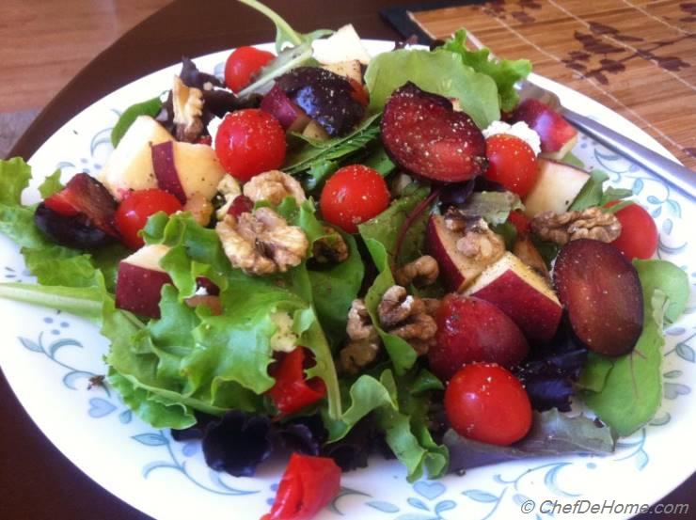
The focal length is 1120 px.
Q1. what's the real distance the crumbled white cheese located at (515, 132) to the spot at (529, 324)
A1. About 74 mm.

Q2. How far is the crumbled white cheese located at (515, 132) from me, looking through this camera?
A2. About 380 mm.

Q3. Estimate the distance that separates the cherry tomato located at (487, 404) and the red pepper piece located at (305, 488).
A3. About 58 mm.

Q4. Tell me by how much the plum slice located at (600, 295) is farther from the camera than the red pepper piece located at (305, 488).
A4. About 53 mm.

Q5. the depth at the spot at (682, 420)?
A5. About 314 mm.

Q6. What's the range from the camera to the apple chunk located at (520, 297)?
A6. About 337 mm.

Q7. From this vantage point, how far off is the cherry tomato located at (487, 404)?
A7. About 309 mm.

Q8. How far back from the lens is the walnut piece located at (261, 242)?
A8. About 325 mm.

